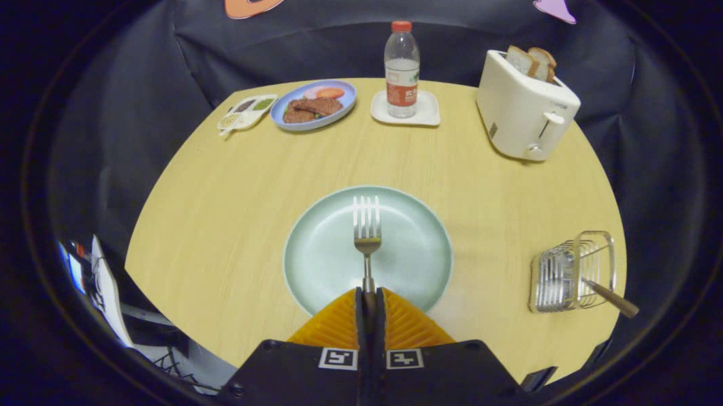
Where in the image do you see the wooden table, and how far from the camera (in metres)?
[219,220], 0.327 metres

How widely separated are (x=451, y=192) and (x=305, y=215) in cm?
21.2

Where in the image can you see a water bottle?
[402, 69]

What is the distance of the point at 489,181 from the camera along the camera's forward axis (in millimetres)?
309

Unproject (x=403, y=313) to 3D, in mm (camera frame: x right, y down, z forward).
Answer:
(22, 70, 106)

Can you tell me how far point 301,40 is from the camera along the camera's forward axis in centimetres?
49.5

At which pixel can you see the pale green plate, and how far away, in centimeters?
(321, 252), 27.2 centimeters

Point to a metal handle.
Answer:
[611,298]

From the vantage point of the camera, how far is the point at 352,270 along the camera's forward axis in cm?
25.7

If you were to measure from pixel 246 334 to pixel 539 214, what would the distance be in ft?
1.587

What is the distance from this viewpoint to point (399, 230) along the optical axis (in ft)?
0.911

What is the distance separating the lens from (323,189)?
1.106 feet

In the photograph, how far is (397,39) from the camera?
24.7 centimetres

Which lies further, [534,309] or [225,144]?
[225,144]

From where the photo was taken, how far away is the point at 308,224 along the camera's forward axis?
284mm

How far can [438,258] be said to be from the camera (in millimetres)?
245

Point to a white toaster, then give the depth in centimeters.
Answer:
(523, 109), 22.7 centimeters

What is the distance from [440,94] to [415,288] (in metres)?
0.512

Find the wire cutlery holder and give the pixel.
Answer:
(570, 273)

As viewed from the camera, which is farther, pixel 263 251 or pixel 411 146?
pixel 411 146

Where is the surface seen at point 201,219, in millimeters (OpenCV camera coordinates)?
(-306, 38, 332)

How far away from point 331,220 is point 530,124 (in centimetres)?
34.5

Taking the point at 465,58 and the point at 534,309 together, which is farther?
the point at 465,58
